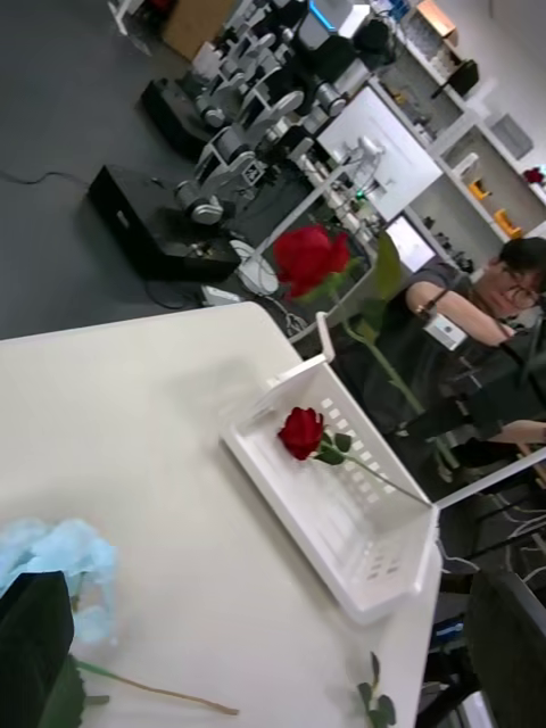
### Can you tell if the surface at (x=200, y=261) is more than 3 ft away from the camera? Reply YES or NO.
YES

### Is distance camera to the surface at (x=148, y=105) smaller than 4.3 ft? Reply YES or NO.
NO

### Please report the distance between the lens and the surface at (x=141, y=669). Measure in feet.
About 1.4 ft from the camera.

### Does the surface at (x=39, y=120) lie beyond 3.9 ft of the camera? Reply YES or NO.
YES

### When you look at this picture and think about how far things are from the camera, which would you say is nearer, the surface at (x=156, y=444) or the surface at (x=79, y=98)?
The surface at (x=156, y=444) sits closer.

